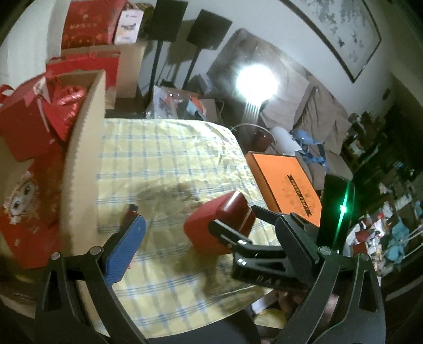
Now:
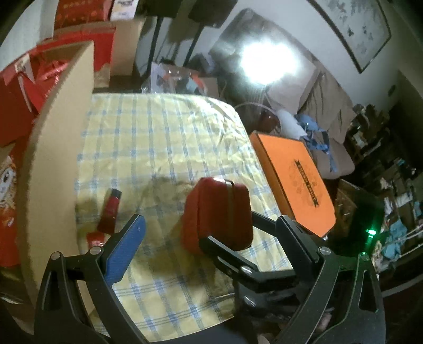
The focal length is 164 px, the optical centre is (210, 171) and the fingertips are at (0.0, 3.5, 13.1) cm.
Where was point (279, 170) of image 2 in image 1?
[273, 184]
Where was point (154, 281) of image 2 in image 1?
[166, 280]
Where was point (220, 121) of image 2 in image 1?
[219, 143]
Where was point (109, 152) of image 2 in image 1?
[124, 173]
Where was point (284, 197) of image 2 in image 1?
[277, 208]
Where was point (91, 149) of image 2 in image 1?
[108, 170]
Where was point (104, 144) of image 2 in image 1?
[120, 166]
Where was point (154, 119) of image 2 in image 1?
[161, 143]
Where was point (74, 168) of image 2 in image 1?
[94, 186]
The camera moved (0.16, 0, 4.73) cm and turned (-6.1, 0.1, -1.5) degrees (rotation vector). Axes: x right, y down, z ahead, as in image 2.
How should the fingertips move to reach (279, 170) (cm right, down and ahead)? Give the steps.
Match in image 1: (273, 184)
Lens distortion: small
Without the rotation = (273, 184) rotated by (6.1, -0.1, 1.5) degrees = (272, 168)
Disparity in x = 272 - 279 = -7 px, too small to triangulate
Depth ~ 33.4 cm
Right of the camera ~ 15.2 cm
Down from the camera ~ -0.2 cm
From the fingertips = (right, down, depth) - fingertips = (15.2, -0.2, 33.4) - (0.0, 3.5, 13.1) = (15.2, -3.7, 20.3) cm
Between the fingers? no
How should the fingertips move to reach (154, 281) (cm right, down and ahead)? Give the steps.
Match in image 1: (166, 280)
Lens distortion: large, but it has little effect on this depth
Without the rotation = (166, 280) rotated by (6.1, -0.1, 1.5) degrees = (166, 255)
Disparity in y = 255 - 281 = -26 px
Pixels from centre = 255 - 171 = 84 px
Depth = (focal length * move down - pixels from centre * move ahead) / disparity = (164 * 0 - 84 * 4.73) / (-26) = (0 - 397.32) / (-26) = -397.32 / (-26) = 15.3 cm
Right of the camera ~ -6.6 cm
Down from the camera ~ 13.1 cm
From the fingertips = (right, down, depth) - fingertips = (-6.6, 13.1, 15.3) - (0.0, 3.5, 13.1) = (-6.6, 9.6, 2.2) cm
Between the fingers? no
